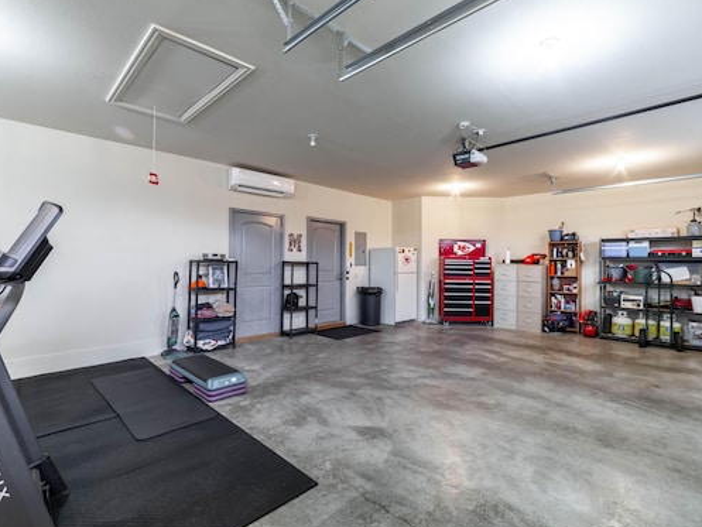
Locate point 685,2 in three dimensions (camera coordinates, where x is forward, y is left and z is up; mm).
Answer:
(1868, -1892, 1478)

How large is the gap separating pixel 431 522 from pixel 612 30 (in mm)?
3066

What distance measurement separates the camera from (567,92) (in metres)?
2.84

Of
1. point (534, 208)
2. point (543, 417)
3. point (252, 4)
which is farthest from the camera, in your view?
point (534, 208)

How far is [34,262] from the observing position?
165 centimetres

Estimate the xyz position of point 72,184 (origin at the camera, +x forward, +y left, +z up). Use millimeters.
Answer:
(3965, 3267, 935)

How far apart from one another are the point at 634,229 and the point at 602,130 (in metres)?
3.28

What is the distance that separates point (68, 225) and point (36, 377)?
171cm

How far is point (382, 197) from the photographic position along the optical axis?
7.40m

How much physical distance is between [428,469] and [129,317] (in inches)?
161

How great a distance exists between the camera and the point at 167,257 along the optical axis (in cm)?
468

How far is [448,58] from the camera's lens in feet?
7.81

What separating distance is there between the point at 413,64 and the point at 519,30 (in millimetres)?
697

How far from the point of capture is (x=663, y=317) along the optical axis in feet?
18.4

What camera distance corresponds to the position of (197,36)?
2216 millimetres

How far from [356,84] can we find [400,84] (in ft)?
1.16

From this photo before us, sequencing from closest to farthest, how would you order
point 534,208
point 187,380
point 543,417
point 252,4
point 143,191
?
1. point 252,4
2. point 543,417
3. point 187,380
4. point 143,191
5. point 534,208

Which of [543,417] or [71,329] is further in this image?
[71,329]

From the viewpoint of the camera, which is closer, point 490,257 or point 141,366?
point 141,366

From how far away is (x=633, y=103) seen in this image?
119 inches

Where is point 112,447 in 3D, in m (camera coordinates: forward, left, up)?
(2.39, 1.68, -1.29)

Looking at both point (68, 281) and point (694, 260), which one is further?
point (694, 260)

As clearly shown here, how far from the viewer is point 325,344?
17.6ft
